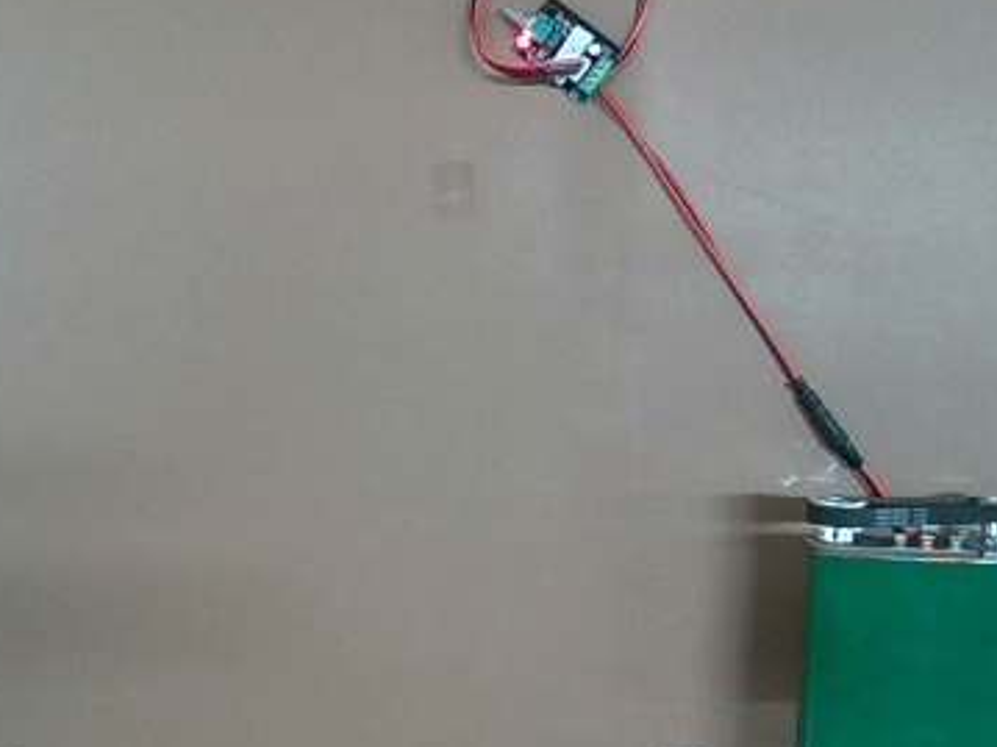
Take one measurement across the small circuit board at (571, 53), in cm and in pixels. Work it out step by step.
True span: about 6.0 cm
Edge pixels: (518, 9), (604, 80)
Apparent span = sqrt((604 - 518)^2 + (80 - 9)^2) = 112 px
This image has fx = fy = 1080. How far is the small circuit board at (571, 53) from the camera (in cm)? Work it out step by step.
Depth = focal length * true span / apparent span = 1080 * 6.0 / 112 = 57.9 cm
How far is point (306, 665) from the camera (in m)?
0.596
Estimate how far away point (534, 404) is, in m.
0.591
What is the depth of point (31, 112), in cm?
57.2
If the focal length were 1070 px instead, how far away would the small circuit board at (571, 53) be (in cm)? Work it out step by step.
Depth = focal length * true span / apparent span = 1070 * 6.0 / 112 = 57.3 cm
